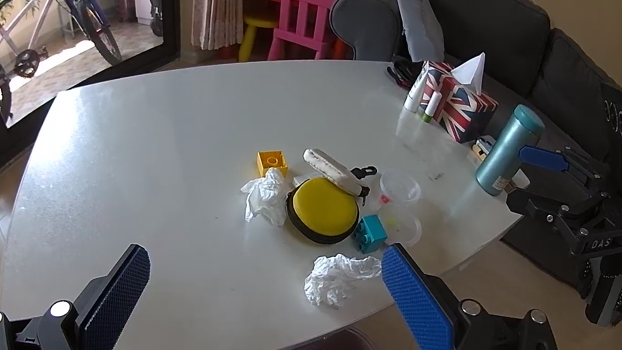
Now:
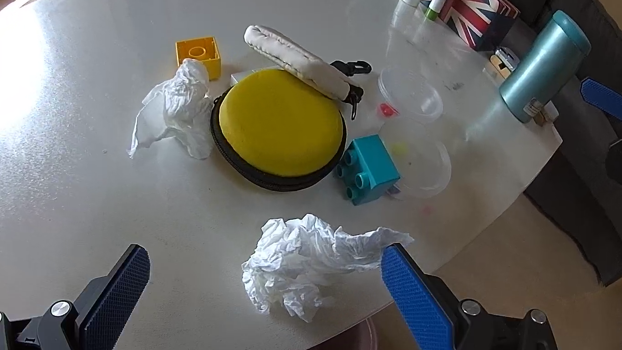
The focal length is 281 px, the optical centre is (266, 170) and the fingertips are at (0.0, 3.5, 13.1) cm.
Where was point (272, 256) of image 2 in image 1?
[323, 269]
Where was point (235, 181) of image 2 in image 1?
[298, 239]
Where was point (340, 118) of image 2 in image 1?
[356, 205]
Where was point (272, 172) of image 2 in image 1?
[321, 233]
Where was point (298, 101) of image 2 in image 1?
[334, 197]
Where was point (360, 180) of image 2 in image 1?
[366, 238]
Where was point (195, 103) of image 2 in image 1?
[279, 195]
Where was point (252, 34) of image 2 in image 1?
[309, 156]
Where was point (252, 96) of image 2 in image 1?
[310, 193]
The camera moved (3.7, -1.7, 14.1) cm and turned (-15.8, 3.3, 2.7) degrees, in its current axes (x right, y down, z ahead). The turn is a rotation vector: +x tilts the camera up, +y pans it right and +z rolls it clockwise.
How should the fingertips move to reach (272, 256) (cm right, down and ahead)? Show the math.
Match in image 1: (323, 269)
Lens distortion: too large to triangulate
Depth by eye ≈ 11.9 cm
Right of the camera ≈ 0.3 cm
Down from the camera ≈ 3.8 cm
Offset = (right, down, depth) - fingertips = (0.3, 3.8, 11.9) - (0.0, 3.5, 13.1) = (0.3, 0.3, -1.2) cm
Between the fingers? yes
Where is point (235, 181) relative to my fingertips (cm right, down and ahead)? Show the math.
Match in image 1: (298, 239)
Lens distortion: small
With the camera's turn undone = (298, 239) rotated by (15.8, -3.3, -2.7) degrees = (282, 159)
Parallax in x = 282 - 235 = 47 px
Pixels from centre = 282 - 266 = 16 px
Depth = (focal length × move right - pixels from centre × move ahead) / parallax = (281 × 3.7 - 16 × 14.1) / 47 = (1039.7 - 225.6) / 47 = 814.1 / 47 = 17.3 cm
Right of the camera = (x - centre x) × depth / focal length = (235 - 266) × 17.3 / 281 = -1.9 cm
Down from the camera = (y - centre y) × depth / focal length = (181 - 170) × 17.3 / 281 = 0.7 cm
Offset = (right, down, depth) - fingertips = (-1.9, 0.7, 17.3) - (0.0, 3.5, 13.1) = (-1.9, -2.8, 4.2) cm
Between the fingers? no
